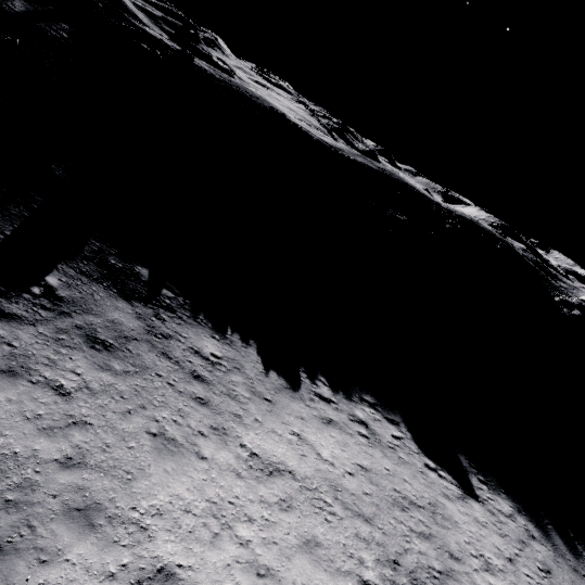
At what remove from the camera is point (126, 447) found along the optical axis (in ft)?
29.6

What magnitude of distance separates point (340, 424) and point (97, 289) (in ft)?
35.7

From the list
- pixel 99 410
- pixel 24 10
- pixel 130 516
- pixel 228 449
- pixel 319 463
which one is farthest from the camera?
pixel 24 10

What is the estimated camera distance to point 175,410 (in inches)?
420

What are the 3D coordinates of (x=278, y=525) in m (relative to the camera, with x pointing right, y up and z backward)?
(-0.38, -6.49, -9.31)

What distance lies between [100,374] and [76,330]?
74.0 inches

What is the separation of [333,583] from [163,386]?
24.2 feet

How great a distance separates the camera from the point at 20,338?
32.4 feet

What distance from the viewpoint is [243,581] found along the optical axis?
7774mm

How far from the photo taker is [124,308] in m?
12.9

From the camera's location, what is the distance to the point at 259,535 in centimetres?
884

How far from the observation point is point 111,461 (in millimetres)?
8544

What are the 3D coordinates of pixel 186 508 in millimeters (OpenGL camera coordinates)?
(-2680, -5483, -8538)

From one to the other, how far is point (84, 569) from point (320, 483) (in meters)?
6.88

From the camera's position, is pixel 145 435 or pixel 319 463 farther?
pixel 319 463

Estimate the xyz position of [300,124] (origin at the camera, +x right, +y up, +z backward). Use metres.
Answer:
(0.93, 19.39, -41.40)

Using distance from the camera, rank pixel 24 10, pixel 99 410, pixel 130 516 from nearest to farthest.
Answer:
pixel 130 516
pixel 99 410
pixel 24 10

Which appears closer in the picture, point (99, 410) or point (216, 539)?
point (216, 539)

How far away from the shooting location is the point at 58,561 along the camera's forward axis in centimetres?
661

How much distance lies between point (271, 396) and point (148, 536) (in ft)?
21.2

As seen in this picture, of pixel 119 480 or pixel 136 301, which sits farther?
pixel 136 301

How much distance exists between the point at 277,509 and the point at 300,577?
5.62 ft

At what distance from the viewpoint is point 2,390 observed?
8555mm
